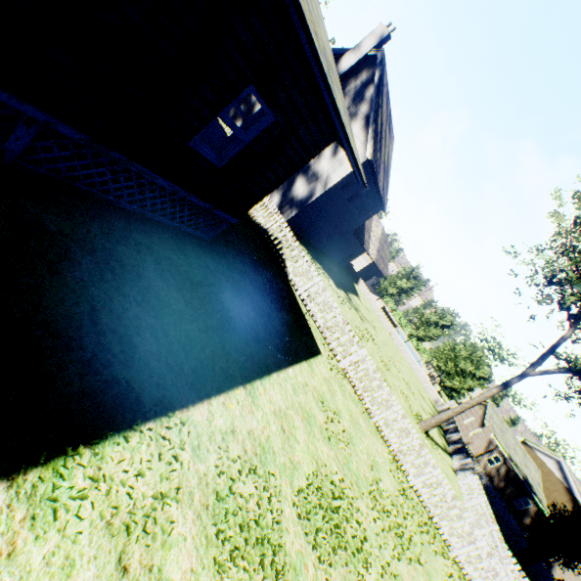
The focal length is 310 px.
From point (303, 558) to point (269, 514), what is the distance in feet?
3.10

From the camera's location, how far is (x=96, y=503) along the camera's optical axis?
10.5ft

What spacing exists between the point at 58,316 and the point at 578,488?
179ft

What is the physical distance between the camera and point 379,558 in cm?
694

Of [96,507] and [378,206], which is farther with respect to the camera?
[378,206]

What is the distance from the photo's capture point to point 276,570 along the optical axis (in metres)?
4.50

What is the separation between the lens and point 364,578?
6.14m

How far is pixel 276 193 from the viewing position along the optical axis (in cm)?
2198

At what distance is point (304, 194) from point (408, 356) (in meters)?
26.2

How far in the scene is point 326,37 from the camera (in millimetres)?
7820

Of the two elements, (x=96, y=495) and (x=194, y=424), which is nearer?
(x=96, y=495)

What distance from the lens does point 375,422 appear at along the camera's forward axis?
41.6ft

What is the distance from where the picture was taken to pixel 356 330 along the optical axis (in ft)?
69.9

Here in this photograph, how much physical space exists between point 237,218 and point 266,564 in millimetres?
7556

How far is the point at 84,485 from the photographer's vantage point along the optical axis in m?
3.20

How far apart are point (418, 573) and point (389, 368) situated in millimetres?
16248

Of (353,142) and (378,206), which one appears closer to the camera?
(353,142)

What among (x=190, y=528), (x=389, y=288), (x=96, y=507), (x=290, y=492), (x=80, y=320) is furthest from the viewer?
(x=389, y=288)

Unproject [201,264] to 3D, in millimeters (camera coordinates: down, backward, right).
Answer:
(-668, -8013, -2284)

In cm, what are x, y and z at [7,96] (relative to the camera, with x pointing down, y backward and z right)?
(-240, -389, -349)

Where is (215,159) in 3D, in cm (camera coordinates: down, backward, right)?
(-280, -669, -160)

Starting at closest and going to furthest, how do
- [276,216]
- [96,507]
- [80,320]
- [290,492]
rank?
[96,507] → [80,320] → [290,492] → [276,216]

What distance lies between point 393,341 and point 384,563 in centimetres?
3272
